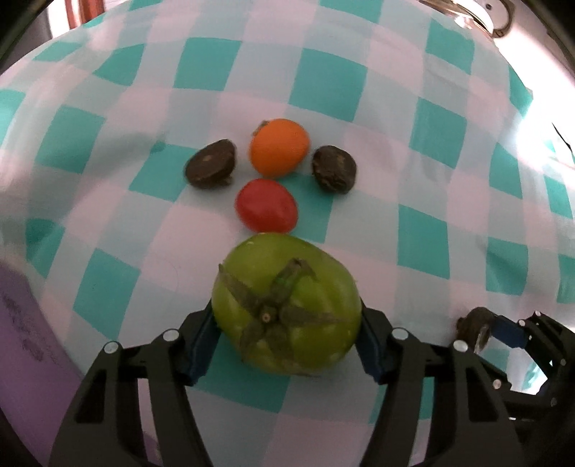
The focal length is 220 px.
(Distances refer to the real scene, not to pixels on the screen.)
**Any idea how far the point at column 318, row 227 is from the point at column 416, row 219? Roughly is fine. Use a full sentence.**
The distance of the point at column 318, row 227 from the point at column 416, row 219 is about 0.09 m.

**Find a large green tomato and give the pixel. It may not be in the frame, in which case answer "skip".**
column 288, row 305

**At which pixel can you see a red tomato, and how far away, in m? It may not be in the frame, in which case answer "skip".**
column 266, row 211, 0.13 m

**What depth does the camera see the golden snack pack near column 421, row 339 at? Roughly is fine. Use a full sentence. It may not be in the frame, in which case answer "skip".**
skip

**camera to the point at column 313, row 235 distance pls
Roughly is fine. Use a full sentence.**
By my estimate, the point at column 313, row 235 is 0.15 m from the camera.

